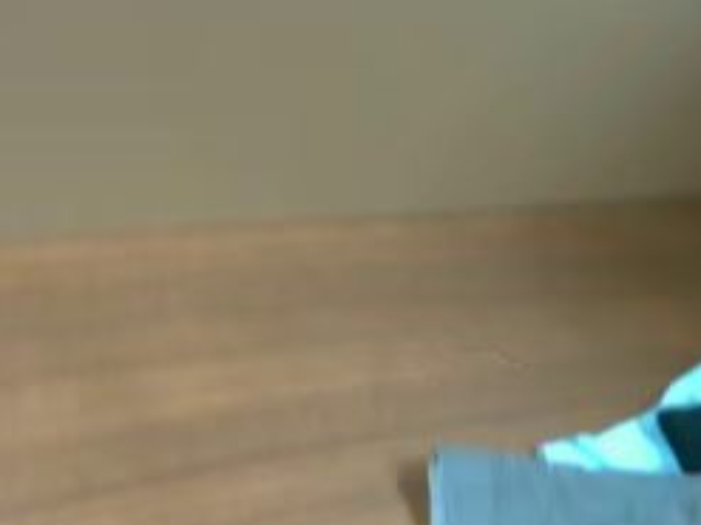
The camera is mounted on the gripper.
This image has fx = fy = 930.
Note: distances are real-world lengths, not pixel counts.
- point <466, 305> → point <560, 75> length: 206 mm
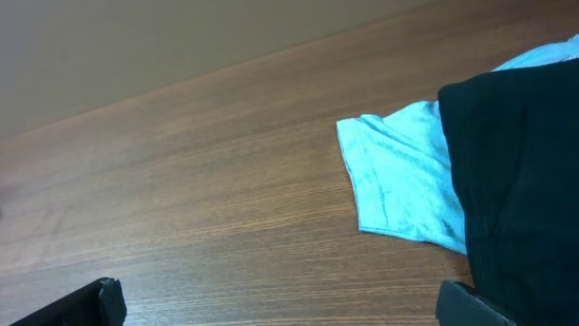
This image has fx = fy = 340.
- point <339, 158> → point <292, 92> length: 166 mm
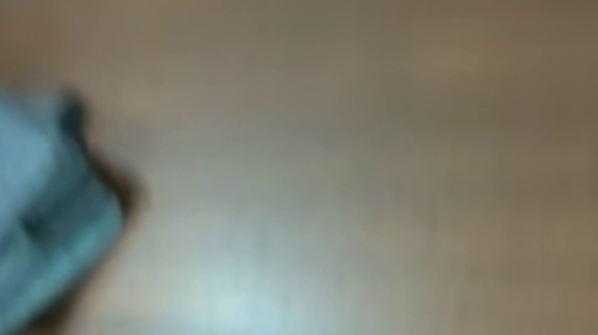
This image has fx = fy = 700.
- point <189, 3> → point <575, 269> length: 485 mm
